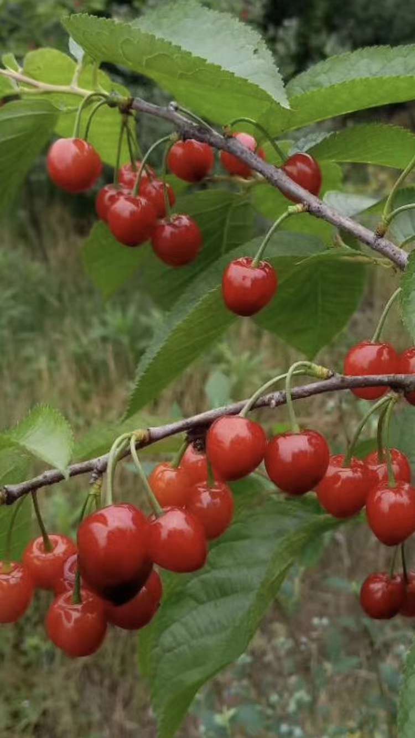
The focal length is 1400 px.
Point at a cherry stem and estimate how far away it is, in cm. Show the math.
Position in the image: (145, 479)
Edges: (130, 437), (159, 516)
Size in the image = √((159 - 130)² + (516 - 437)²) = 84 px
True size ≈ 2.2 cm
Depth = focal length × true size / size in the image = 1400 × 2.2 / 84 = 36.7 cm
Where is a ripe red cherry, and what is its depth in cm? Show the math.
Position in the image: (114, 552)
Edges: (114, 505), (116, 603)
Size in the image = √((116 - 114)² + (603 - 505)²) = 98 px
True size ≈ 2.5 cm
Depth = focal length × true size / size in the image = 1400 × 2.5 / 98 = 35.7 cm
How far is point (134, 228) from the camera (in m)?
0.47
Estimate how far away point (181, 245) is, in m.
0.47
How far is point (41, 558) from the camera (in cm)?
41.1
